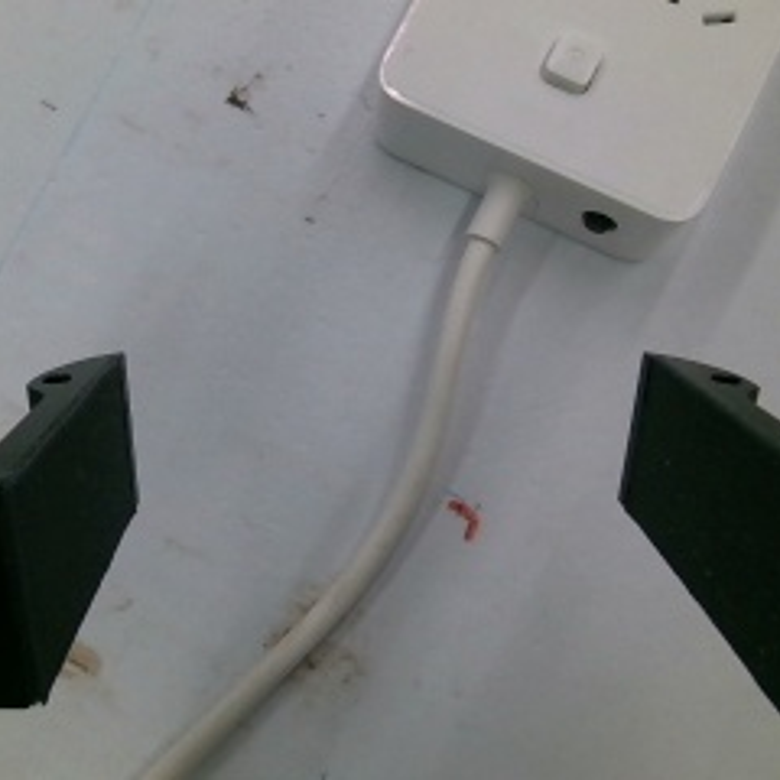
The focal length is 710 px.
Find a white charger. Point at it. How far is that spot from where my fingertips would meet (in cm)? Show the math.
Where the fingertips would meet: at (378, 437), depth: about 11.4 cm
White charger: at (589, 95), depth: about 17.0 cm
Forward = object depth - fingertip depth = 17.0 - 11.4 = 5.6 cm
Right of the fingertips: about 5.6 cm
Down from the fingertips: about -7.9 cm
Distance = sqrt(forward^2 + right^2 + down^2) = sqrt(5.6^2 + 5.6^2 + (-7.9)^2) = 11.2 cm
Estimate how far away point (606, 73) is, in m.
0.171
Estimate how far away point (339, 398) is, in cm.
19.4
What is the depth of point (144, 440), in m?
0.197
